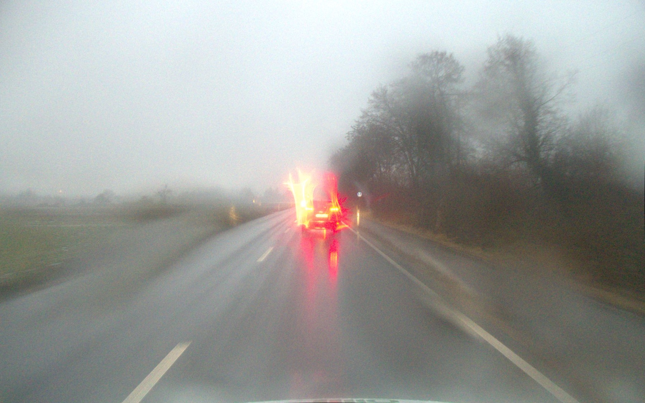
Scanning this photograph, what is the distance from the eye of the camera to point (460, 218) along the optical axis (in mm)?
27404

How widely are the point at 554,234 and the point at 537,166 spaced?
55.7ft

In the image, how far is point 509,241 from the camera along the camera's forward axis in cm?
2048

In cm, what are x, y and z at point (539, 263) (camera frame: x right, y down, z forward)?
(616, 180, 1579)

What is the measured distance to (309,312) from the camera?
7381mm

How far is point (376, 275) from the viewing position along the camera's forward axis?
11.4 m

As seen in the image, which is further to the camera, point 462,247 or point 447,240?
point 447,240

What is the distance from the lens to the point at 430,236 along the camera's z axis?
27.3 metres

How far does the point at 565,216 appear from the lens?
15.4 m

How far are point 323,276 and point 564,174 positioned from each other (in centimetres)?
1810

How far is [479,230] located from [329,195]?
21.4 ft

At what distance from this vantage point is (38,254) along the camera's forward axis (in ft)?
97.6

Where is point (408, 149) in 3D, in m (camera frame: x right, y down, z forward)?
(6.92, -3.98, 46.35)

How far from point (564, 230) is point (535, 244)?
9.87 feet

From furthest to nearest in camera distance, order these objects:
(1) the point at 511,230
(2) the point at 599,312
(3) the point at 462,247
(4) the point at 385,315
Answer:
(3) the point at 462,247 > (1) the point at 511,230 > (2) the point at 599,312 > (4) the point at 385,315

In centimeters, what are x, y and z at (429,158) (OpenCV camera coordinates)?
(870, -324, 4653)

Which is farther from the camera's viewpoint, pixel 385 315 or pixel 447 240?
pixel 447 240

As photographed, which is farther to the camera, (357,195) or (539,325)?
(357,195)

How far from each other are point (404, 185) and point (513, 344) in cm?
3497

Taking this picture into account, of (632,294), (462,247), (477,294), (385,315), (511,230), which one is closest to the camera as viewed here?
(385,315)

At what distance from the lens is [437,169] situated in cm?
4711

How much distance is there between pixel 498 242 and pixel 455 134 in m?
26.1

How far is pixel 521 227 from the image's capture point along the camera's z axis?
2036 centimetres
